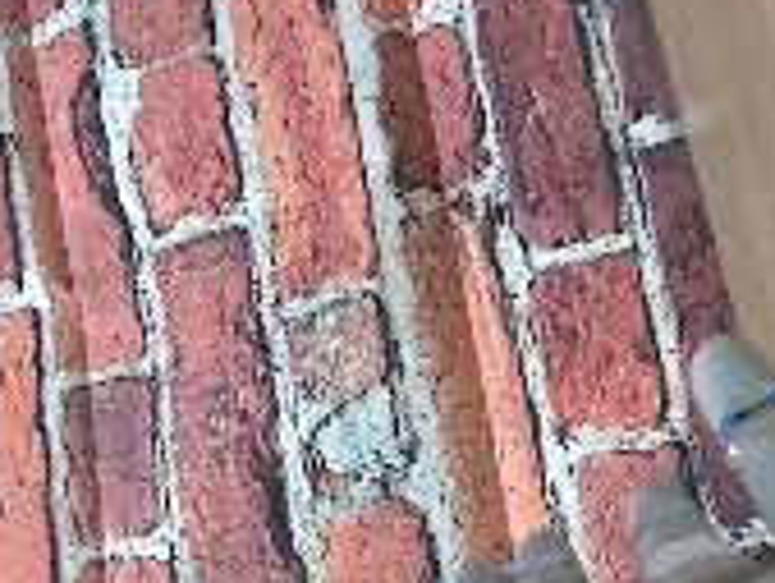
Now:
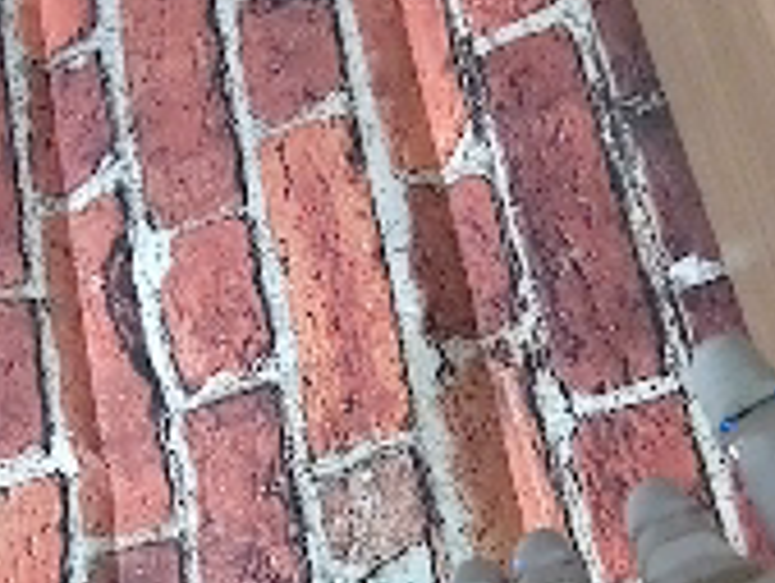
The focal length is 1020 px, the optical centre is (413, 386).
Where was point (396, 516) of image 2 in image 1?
[359, 359]
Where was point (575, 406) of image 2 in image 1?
[533, 259]
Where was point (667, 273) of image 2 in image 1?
[627, 132]
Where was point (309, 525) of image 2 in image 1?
[276, 365]
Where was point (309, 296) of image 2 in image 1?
[277, 141]
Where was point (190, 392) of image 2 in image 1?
[159, 232]
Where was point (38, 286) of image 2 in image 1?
[6, 121]
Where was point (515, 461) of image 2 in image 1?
[474, 310]
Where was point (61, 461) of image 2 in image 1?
[33, 296]
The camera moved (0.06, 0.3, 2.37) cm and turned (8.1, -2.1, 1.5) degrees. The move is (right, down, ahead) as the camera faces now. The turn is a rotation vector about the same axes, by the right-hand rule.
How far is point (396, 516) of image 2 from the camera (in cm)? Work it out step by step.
In image 1: (359, 359)
Lens distortion: small, but non-square pixels can throw off triangulation
Estimated depth ~ 50.7 cm
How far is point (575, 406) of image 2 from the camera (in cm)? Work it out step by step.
In image 1: (533, 259)
Lens distortion: small, but non-square pixels can throw off triangulation
Estimated depth ~ 51.3 cm
